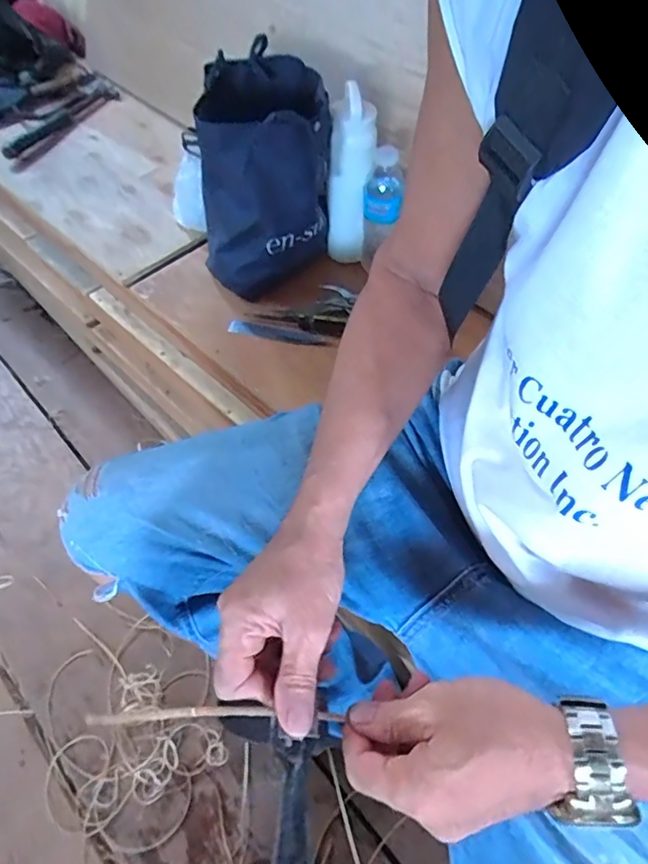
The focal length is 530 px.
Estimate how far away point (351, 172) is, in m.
0.71
